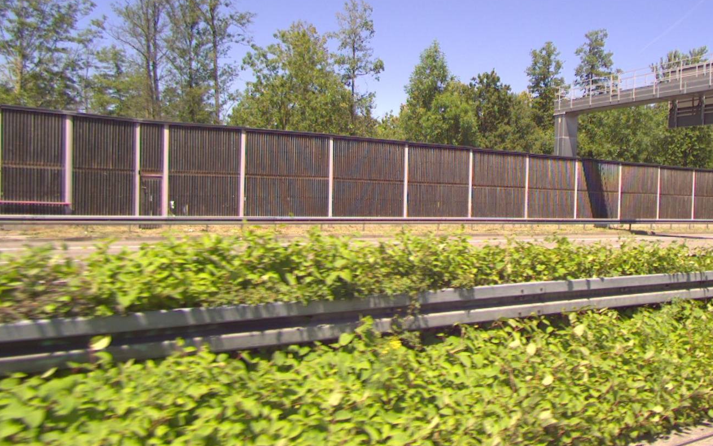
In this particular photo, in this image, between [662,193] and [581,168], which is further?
[662,193]

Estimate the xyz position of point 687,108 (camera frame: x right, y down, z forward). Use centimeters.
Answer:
(1715, -567, 2602)

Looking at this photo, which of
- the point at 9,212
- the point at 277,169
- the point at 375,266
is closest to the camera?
the point at 375,266

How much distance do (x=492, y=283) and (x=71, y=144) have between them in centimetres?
2028

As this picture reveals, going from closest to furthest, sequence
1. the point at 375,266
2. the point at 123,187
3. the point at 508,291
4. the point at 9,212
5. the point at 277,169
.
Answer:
1. the point at 375,266
2. the point at 508,291
3. the point at 9,212
4. the point at 123,187
5. the point at 277,169

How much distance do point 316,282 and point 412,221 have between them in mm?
23765

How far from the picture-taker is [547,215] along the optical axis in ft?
93.3

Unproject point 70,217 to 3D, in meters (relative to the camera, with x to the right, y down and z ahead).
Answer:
(-9.70, -0.20, 19.79)

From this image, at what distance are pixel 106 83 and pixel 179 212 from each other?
309 inches

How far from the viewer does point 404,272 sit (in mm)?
4263

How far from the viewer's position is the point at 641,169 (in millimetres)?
34440

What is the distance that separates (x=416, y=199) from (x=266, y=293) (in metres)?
24.0

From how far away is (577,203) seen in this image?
105ft

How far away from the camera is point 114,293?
11.4 ft

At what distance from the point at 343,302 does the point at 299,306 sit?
0.33 m

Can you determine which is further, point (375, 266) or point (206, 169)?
point (206, 169)

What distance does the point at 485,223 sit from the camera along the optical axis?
29038 millimetres

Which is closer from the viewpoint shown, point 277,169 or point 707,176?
point 277,169

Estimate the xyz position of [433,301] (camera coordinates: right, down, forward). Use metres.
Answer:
(0.62, 0.60, 4.28)

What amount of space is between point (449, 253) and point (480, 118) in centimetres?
4469

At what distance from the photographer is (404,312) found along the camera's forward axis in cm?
416

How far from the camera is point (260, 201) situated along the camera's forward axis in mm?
24336

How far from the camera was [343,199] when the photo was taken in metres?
25.9
